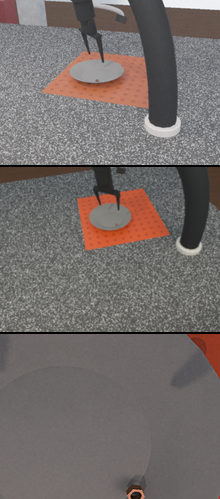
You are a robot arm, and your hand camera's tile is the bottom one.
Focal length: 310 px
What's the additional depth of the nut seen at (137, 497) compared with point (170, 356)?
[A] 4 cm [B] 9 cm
A

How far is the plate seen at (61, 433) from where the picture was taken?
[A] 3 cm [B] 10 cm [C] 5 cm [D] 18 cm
D

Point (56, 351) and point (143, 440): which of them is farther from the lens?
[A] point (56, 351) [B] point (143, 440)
B

